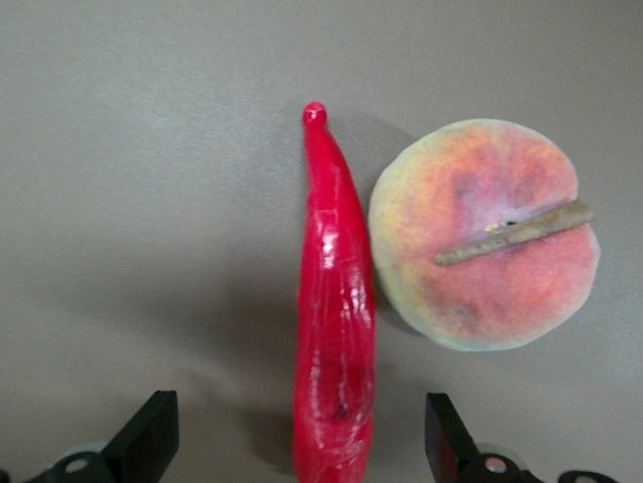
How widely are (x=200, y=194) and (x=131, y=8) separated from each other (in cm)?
7.9

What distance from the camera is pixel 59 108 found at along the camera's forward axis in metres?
0.171

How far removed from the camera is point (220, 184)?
0.587 ft

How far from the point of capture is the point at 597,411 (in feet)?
0.678

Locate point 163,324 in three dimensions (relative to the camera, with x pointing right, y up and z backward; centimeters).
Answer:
(-6.6, -3.4, -17.9)

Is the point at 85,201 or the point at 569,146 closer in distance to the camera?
the point at 85,201

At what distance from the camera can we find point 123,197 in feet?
0.574

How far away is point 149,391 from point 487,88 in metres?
0.197

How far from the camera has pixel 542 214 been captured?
13.0 cm

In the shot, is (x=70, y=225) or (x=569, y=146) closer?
(x=70, y=225)

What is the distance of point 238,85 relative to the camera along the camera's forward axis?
0.178 m

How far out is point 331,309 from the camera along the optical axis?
0.482 feet

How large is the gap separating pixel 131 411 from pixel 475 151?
0.553ft

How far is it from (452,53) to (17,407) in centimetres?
23.5

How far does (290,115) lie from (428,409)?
4.93 inches

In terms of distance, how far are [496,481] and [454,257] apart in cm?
5.9

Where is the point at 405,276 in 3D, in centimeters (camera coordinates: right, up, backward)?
(2.7, -1.1, -13.7)

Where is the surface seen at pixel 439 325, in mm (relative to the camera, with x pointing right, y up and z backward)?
(38, -27, -137)

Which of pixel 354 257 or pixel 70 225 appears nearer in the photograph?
pixel 354 257

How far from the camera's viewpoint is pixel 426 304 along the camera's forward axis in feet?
0.444

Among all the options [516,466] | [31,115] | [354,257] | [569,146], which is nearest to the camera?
[516,466]

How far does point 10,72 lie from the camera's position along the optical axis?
168 mm

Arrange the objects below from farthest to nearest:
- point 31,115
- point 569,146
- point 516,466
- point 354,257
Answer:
point 569,146 > point 31,115 > point 354,257 > point 516,466
